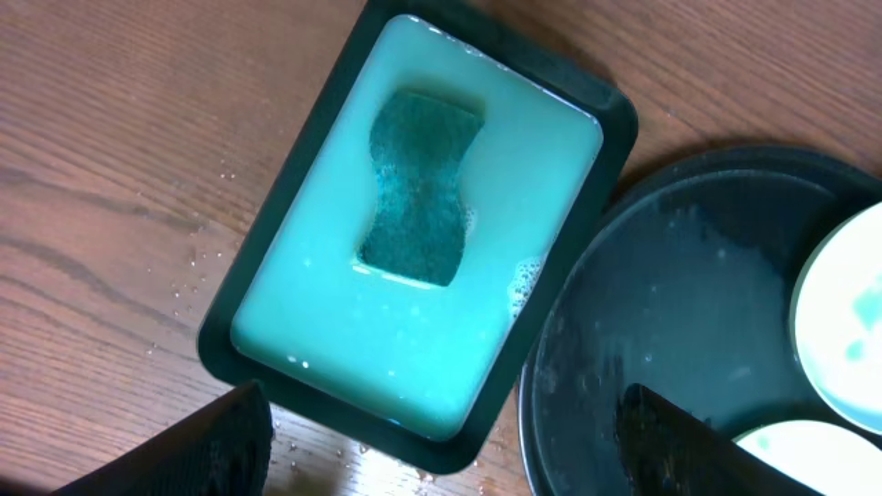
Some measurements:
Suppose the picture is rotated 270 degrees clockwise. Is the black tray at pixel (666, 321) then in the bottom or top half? top
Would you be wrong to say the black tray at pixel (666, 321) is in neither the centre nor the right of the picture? yes
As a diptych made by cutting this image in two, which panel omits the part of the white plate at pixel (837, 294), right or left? left
